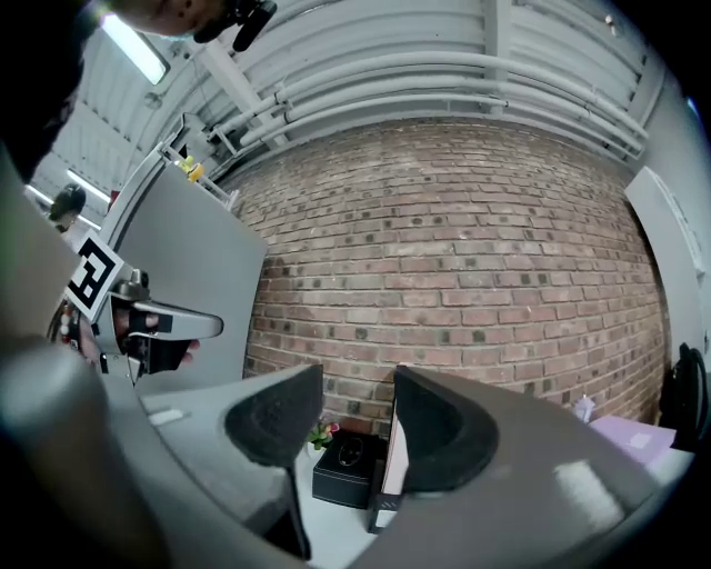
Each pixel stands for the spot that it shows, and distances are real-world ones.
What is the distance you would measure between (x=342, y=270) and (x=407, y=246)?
0.25 m

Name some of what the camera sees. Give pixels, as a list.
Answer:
- folder (393,477)

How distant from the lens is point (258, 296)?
2.324 feet

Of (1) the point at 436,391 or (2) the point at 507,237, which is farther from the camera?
(2) the point at 507,237

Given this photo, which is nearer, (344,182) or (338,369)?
(338,369)

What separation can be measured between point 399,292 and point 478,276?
272mm

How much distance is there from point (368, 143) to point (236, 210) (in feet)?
3.47

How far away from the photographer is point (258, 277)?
25.16 inches

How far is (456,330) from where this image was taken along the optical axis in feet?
1.49

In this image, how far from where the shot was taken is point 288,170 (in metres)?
1.02

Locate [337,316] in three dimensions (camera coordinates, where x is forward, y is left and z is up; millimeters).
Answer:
(573, 63, -117)

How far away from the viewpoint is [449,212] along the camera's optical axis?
0.58 meters

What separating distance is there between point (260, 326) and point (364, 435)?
0.57 metres

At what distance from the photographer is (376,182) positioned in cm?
73.1

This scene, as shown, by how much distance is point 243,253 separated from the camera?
22.13 inches

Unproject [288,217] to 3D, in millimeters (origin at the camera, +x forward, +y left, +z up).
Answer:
(824, 355, 345)

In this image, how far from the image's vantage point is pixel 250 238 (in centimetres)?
58.8

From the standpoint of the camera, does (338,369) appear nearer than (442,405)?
No
